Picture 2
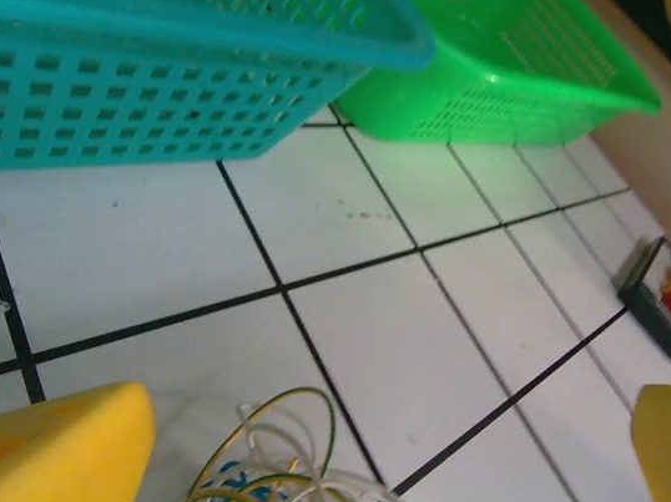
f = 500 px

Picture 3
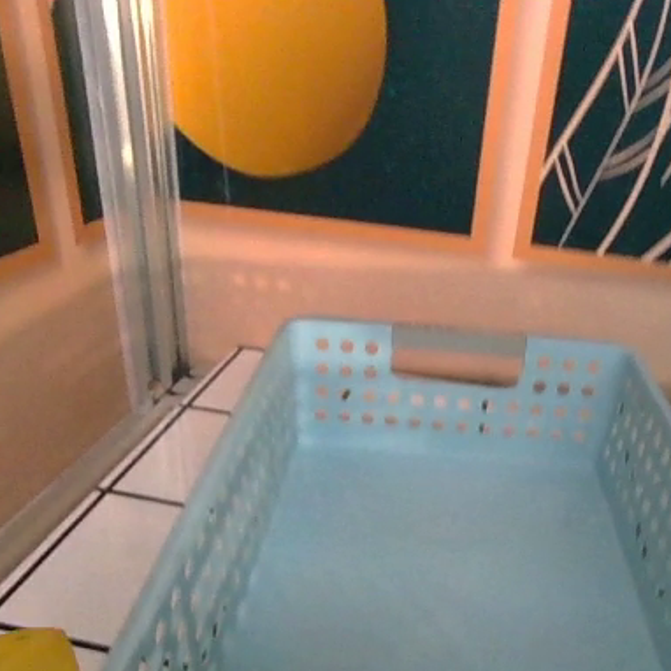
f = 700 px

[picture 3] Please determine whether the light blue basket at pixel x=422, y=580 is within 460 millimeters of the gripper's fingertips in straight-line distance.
yep
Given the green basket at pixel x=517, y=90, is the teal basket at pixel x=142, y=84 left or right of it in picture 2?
left
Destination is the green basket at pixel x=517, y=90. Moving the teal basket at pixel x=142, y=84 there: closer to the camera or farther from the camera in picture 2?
farther
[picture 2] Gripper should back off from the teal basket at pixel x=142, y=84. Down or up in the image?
down
